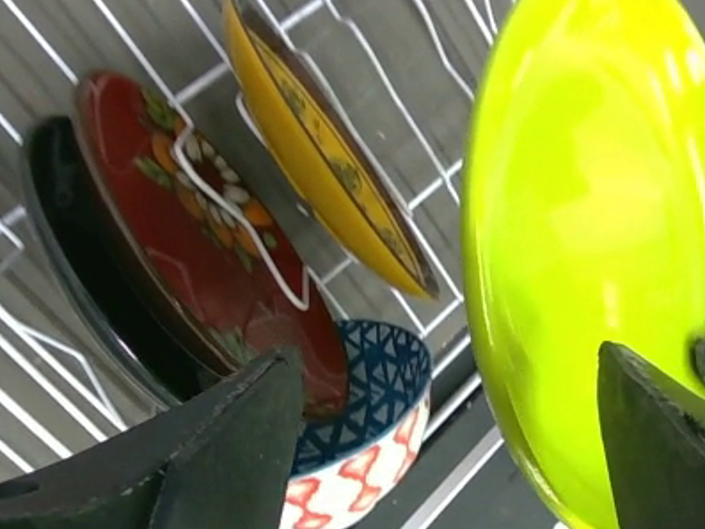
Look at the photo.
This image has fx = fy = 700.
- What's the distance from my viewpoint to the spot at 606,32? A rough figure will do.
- 0.18 metres
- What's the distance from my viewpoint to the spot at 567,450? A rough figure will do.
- 0.17 metres
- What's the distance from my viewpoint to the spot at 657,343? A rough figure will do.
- 0.21 metres
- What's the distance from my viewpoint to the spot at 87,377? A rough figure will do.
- 0.34 metres
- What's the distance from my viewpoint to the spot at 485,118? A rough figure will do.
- 0.13 metres
